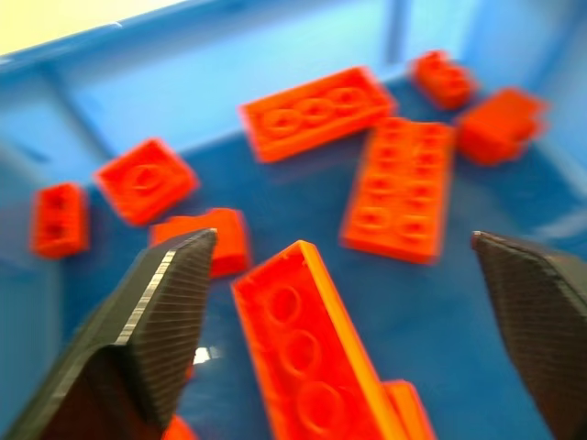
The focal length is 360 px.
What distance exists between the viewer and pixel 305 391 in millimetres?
105

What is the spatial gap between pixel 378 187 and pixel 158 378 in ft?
0.361

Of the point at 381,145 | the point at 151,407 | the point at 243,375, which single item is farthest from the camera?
the point at 381,145

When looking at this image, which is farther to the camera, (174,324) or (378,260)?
(378,260)

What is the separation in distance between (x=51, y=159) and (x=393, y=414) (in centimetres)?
16.0

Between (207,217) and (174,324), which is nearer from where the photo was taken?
(174,324)

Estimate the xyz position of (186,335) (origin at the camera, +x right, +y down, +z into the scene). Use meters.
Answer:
(-0.022, 0.024, 0.076)

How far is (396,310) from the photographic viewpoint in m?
0.127

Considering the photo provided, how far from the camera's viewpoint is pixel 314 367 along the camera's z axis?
0.108 m

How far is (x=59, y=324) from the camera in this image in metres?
0.136

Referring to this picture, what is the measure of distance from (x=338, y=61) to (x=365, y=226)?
0.285 ft

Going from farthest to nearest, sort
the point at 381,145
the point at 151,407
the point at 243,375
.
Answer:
the point at 381,145 > the point at 243,375 > the point at 151,407

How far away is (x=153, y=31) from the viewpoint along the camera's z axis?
0.133m

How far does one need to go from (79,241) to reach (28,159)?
0.040 m

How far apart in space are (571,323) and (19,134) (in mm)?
182

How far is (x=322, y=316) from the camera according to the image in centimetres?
11.4

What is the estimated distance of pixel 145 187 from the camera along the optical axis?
152 mm

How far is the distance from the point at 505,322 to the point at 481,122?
94 mm

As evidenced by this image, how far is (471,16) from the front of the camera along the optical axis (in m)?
0.159

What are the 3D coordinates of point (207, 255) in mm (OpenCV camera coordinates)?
(-21, 9, 95)

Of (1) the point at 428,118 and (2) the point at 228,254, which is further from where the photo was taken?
(1) the point at 428,118

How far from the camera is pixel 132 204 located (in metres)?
0.152

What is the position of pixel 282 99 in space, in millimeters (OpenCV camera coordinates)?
(-3, -56, 167)
